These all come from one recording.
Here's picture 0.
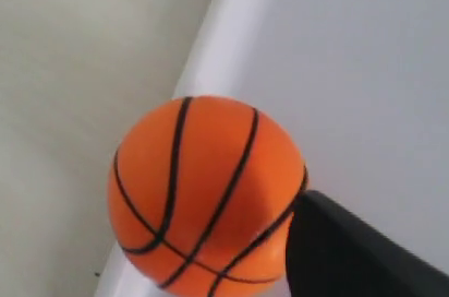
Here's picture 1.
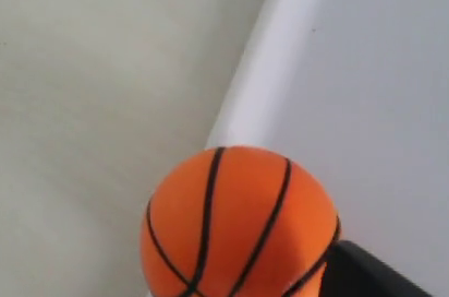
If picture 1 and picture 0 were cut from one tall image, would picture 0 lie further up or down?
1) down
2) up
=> 1)
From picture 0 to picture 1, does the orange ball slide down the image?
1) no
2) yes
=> 2)
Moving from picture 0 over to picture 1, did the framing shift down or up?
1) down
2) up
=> 2)
